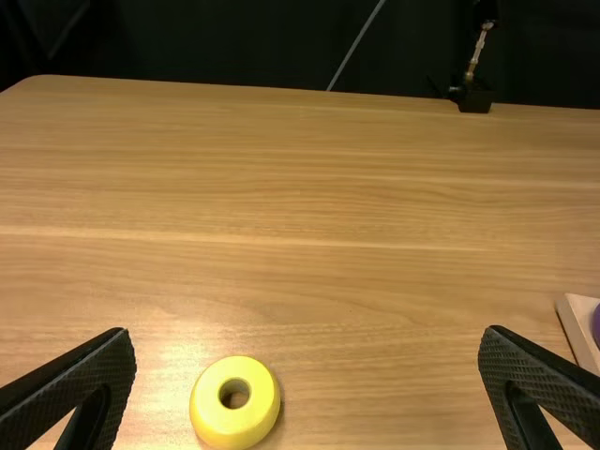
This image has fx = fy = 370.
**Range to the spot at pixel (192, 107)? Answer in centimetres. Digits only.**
50.7

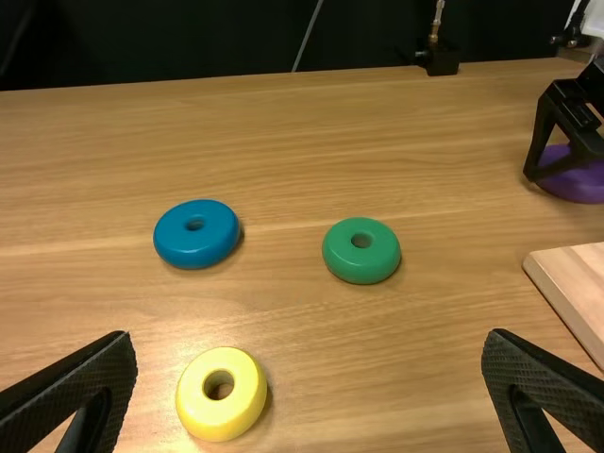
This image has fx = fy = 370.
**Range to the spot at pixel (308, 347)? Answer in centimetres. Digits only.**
22.9

